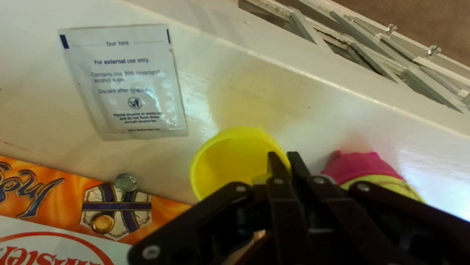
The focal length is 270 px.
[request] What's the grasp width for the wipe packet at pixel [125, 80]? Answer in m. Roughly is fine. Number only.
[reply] 0.07
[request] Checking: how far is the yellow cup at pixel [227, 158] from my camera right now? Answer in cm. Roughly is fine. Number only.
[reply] 19
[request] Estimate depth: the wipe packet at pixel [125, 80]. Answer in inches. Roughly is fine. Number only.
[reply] 7
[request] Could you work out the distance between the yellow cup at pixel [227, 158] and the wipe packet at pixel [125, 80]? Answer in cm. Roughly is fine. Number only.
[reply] 8
